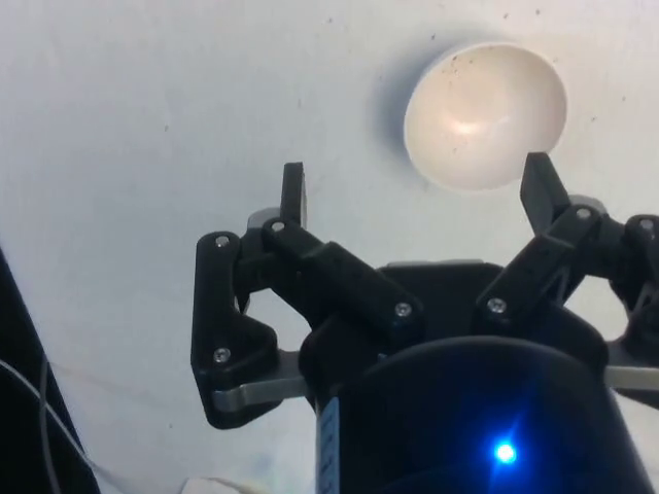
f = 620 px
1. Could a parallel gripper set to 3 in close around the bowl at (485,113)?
No.
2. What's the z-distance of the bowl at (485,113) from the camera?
Approximately 502 mm.
